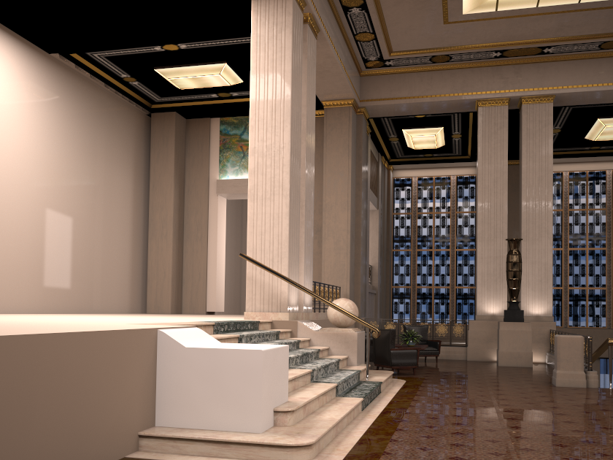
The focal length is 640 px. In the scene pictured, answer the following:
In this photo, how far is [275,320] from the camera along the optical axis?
10.1 metres

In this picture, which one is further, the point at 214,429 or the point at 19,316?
the point at 19,316

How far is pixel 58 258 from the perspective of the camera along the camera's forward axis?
44.5 feet

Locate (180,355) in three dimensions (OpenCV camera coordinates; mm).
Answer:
(-1043, 1041, 5235)

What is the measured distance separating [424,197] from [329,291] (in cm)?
1039

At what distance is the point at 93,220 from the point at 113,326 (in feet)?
33.2

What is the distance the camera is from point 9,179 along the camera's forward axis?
12.2 m

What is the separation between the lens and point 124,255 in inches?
640

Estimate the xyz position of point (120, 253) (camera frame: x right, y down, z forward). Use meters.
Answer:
(-4.67, 0.60, 16.07)

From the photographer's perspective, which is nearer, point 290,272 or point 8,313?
point 290,272

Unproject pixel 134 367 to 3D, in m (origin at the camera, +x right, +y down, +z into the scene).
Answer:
(-1.34, 1.07, 4.91)

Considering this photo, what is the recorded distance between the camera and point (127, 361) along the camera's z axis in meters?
4.81

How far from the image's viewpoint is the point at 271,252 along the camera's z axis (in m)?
10.2

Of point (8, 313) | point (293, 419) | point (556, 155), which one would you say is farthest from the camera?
point (556, 155)

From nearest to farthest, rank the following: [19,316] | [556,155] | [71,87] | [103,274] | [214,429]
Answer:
1. [214,429]
2. [19,316]
3. [71,87]
4. [103,274]
5. [556,155]

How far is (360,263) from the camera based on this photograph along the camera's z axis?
16.4 metres

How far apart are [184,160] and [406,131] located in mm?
6476

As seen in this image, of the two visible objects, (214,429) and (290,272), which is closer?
(214,429)

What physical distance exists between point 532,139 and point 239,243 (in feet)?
40.5

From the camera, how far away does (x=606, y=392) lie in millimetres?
9418

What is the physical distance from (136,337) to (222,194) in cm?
1275

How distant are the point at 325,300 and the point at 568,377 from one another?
4127 mm

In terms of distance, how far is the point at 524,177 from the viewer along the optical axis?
1573cm
